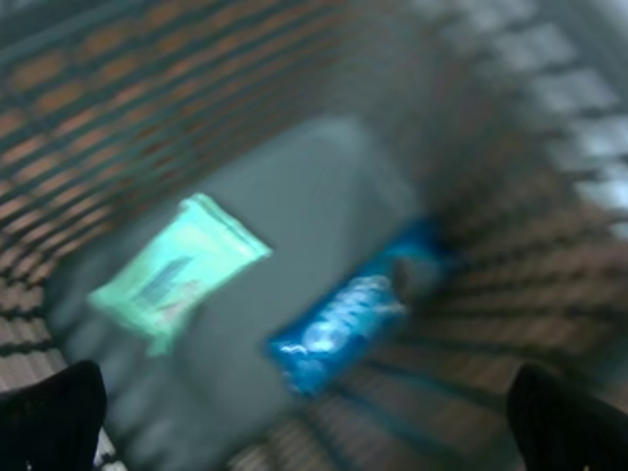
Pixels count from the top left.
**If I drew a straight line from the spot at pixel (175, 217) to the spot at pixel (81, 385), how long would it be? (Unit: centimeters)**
about 32.5 cm

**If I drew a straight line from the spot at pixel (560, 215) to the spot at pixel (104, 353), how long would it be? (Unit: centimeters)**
about 38.1 cm

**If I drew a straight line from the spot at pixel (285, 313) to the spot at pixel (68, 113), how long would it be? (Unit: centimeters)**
about 24.4 cm

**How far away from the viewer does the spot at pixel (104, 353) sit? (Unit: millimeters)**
about 368 mm

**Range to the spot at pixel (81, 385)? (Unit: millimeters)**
about 91 mm

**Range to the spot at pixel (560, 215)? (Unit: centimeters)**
about 29.4 cm

